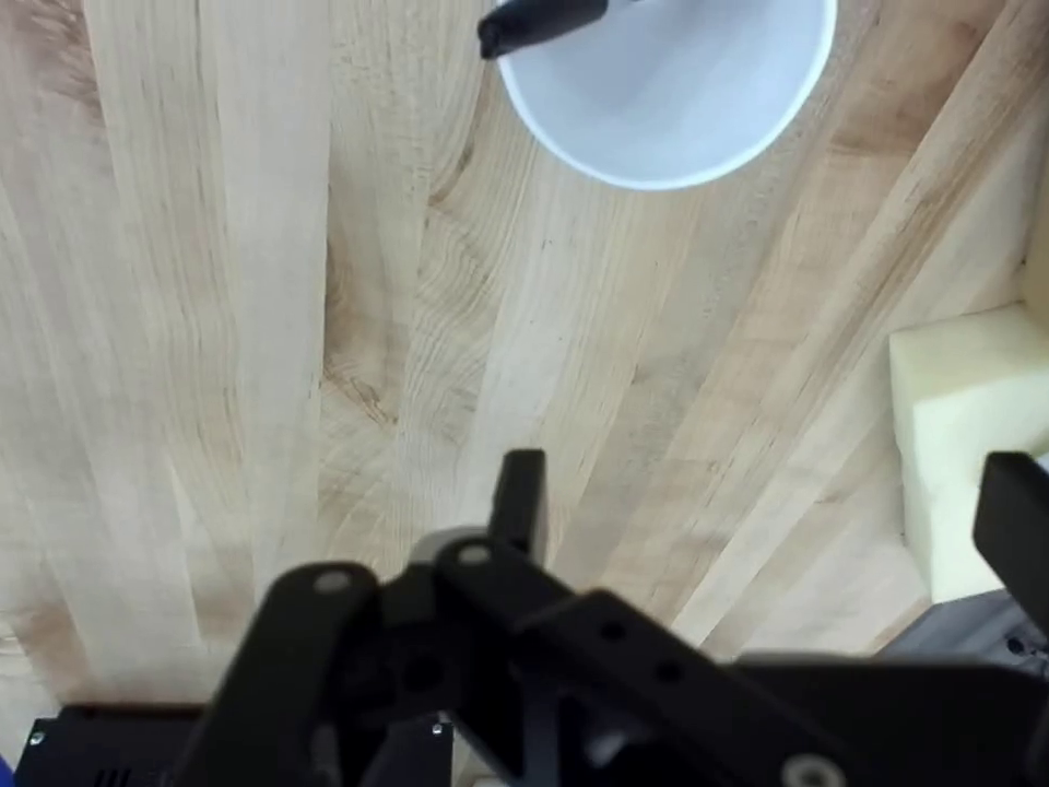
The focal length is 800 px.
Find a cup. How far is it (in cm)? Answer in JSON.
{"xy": [660, 94], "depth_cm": 27.4}
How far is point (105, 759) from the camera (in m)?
0.70
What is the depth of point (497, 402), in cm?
47.2
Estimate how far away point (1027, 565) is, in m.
0.14
